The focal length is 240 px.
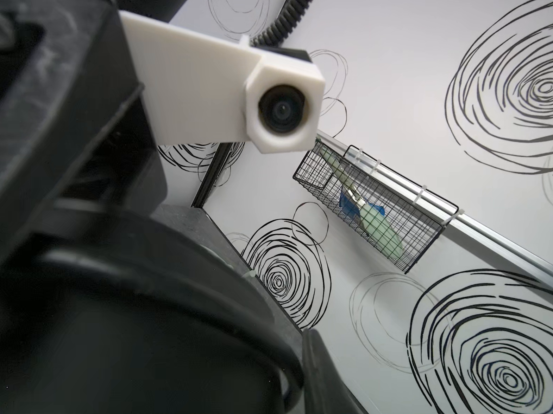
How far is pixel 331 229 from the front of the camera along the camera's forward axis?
0.637m

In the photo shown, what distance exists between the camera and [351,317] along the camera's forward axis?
577 millimetres

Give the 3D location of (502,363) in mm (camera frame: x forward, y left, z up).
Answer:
(413, -407, -262)

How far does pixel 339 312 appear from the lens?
594 millimetres

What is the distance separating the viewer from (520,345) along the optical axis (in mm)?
402

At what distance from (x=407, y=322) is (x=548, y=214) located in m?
0.309

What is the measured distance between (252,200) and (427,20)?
63.7 centimetres

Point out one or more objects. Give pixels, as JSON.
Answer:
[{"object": "basket", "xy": [383, 215]}]

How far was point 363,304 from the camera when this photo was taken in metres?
0.565

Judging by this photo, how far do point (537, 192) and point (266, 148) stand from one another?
54.5cm

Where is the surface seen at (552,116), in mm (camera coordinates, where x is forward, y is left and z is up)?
(398, -482, 149)

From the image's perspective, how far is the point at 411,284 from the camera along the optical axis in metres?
0.511

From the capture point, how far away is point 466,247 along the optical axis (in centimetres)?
45.8

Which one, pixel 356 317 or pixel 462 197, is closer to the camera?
pixel 462 197

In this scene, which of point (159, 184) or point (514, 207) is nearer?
point (159, 184)

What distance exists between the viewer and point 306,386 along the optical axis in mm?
69

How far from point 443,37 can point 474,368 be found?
0.638 m

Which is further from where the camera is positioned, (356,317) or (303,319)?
(303,319)
